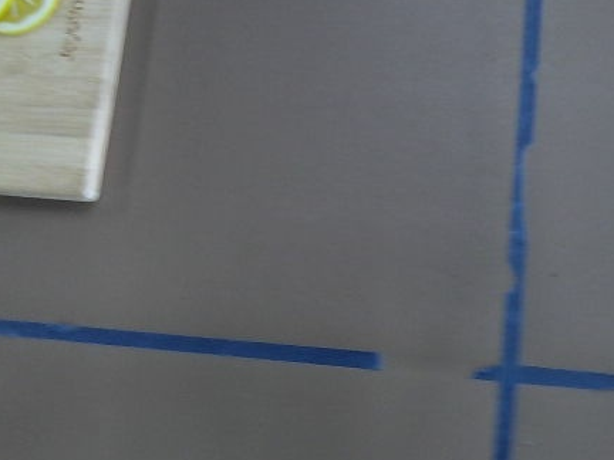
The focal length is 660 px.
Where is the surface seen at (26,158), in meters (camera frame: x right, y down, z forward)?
(-0.172, -0.044, 0.404)

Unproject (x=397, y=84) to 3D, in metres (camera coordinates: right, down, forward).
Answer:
(0.055, -0.089, 0.403)

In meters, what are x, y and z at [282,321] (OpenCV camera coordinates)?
(-0.015, 0.054, 0.387)

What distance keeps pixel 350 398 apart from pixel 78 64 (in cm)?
26.2

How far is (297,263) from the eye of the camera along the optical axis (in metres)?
0.391

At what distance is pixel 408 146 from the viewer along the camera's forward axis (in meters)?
0.396

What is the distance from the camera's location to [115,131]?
418 millimetres

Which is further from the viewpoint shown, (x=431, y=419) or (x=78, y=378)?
(x=78, y=378)

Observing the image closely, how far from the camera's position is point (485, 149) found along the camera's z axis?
0.391 metres

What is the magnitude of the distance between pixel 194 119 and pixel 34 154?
99mm

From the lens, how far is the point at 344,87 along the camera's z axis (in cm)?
40.6

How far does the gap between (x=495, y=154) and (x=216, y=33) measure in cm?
19.0

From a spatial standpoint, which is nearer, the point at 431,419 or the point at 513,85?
the point at 431,419

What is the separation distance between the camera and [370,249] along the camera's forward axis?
1.273 feet

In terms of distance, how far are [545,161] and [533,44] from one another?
0.238ft

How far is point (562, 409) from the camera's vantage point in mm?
363

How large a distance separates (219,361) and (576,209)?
22.6cm

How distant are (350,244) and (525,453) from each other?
152mm

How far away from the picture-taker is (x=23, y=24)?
415 mm

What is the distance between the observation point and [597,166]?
38.2cm
